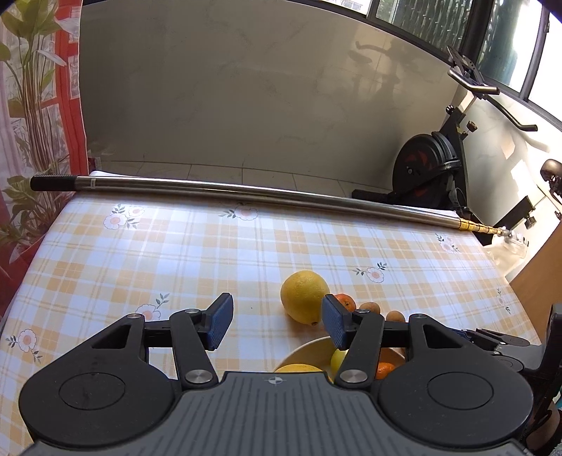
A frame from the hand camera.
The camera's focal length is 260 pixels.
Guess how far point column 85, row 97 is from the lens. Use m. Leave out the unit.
1.00
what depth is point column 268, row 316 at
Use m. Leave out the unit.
0.30
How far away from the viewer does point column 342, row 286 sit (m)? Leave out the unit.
0.35
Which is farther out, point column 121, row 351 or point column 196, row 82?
point column 196, row 82
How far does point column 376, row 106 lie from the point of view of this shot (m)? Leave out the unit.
1.28
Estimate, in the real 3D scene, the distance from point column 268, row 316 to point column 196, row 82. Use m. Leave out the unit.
1.24
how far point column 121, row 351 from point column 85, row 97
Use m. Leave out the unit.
1.59
